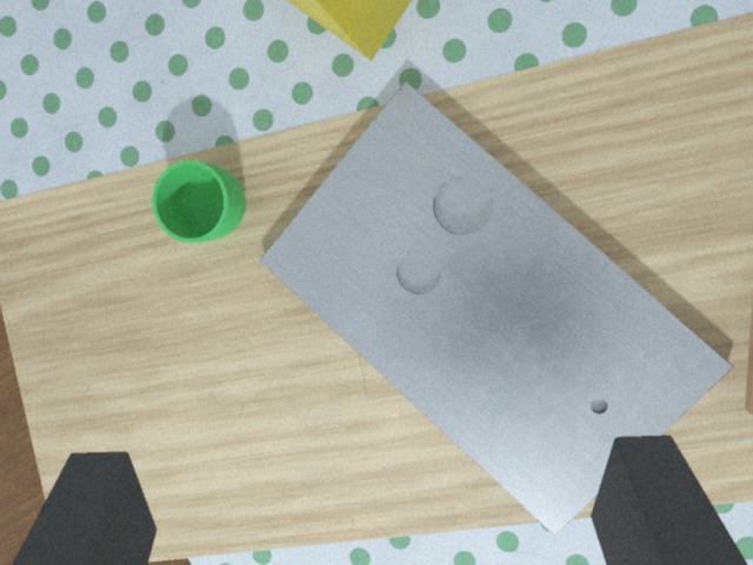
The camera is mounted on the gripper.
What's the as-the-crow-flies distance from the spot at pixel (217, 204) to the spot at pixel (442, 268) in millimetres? about 115 millimeters
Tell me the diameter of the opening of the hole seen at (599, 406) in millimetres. about 7 millimeters
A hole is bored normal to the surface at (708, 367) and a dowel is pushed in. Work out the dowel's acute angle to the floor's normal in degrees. about 0°
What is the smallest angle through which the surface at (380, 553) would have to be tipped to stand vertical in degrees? about 90°
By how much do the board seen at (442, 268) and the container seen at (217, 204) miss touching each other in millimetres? about 20 millimeters
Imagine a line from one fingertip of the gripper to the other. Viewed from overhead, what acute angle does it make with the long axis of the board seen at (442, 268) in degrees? about 43°
